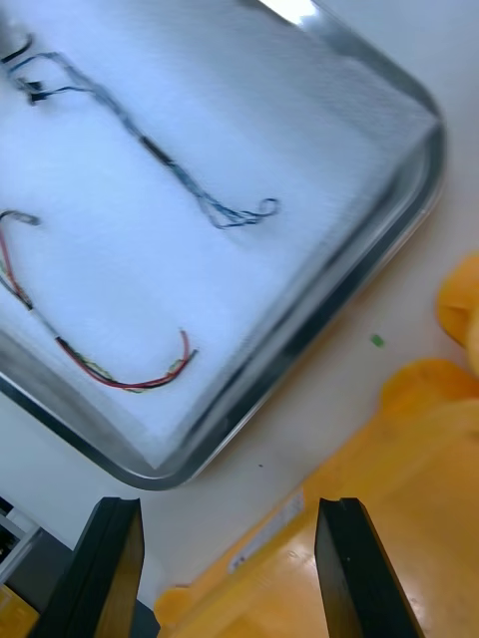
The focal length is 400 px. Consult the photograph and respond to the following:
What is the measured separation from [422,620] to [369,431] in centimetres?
15.0

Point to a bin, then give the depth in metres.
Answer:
(408, 508), 0.241 metres

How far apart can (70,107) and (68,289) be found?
0.337ft

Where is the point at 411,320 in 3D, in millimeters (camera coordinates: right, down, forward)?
(99, 1, 215)

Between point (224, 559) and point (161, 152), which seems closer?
point (161, 152)

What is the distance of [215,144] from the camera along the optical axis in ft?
0.667

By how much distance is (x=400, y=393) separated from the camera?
21.7cm

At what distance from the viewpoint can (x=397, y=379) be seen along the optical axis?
22.4 cm

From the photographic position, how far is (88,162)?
0.219m

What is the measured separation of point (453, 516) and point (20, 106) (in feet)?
1.147

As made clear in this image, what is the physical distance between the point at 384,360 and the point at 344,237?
7.6 centimetres

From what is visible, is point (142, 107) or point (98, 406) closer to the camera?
point (142, 107)

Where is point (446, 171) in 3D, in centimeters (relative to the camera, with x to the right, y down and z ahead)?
(10.7, -7.3, 19.3)

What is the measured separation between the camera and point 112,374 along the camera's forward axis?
0.821ft

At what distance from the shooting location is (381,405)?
230 millimetres

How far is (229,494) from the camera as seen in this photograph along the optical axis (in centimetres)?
26.8

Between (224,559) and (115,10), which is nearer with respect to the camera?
(115,10)

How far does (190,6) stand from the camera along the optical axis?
189mm
